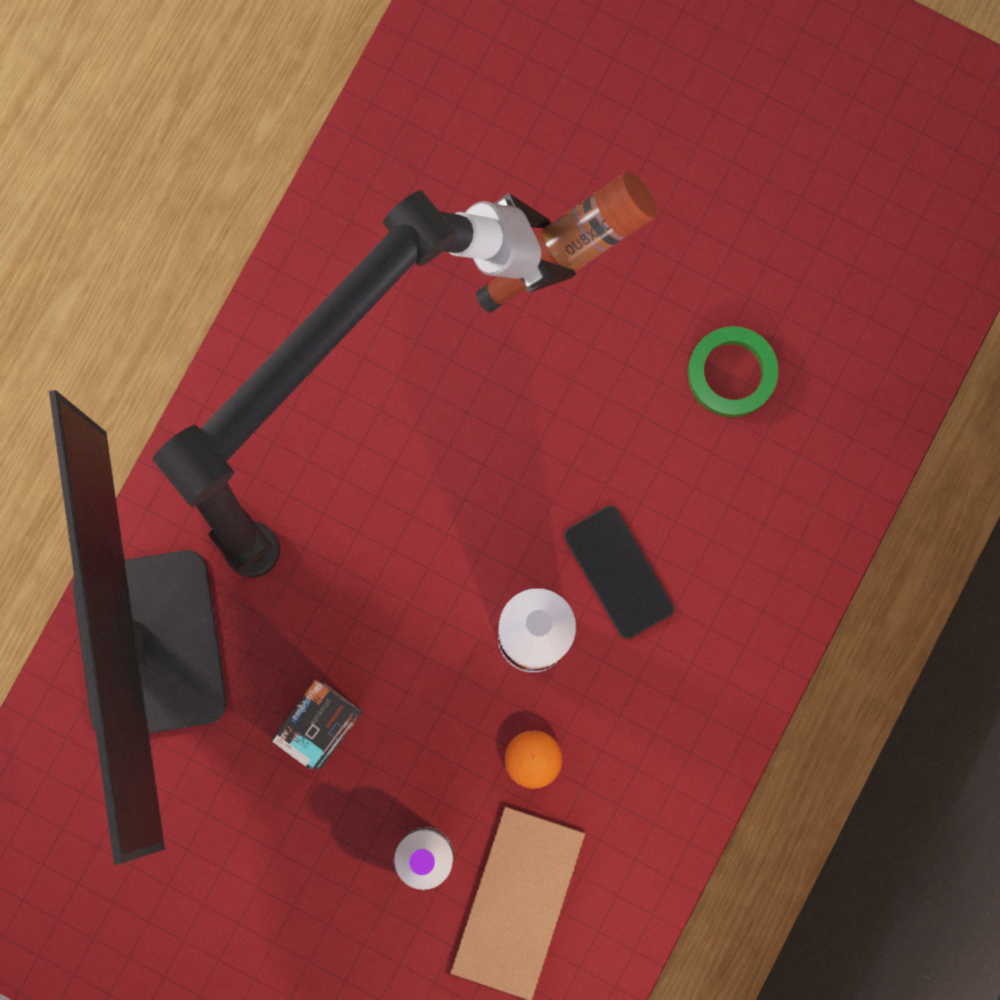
straight-line distance the phone @ (x=618, y=572) to the box @ (x=316, y=725): 0.44 m
the point at (x=631, y=241) ↔ the bottle @ (x=583, y=233) distance: 0.40 m
more remote of the box @ (x=316, y=725) and the point at (x=58, y=579): The point at (x=58, y=579)
range to the phone @ (x=618, y=572): 2.72 m
camera range to the bottle @ (x=583, y=233): 2.39 m
the point at (x=508, y=958) distance to camera: 2.65 m
depth reading for the point at (x=303, y=539): 2.73 m
camera range to the point at (x=712, y=973): 3.51 m
